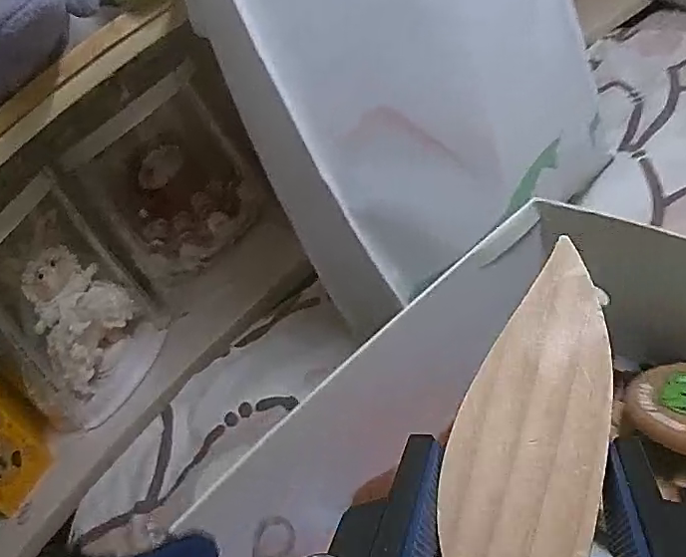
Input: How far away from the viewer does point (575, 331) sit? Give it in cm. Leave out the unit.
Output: 12.3
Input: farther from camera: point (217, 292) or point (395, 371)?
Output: point (217, 292)
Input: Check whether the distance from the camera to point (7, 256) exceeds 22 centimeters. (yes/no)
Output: yes
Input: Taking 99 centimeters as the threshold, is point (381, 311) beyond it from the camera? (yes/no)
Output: no
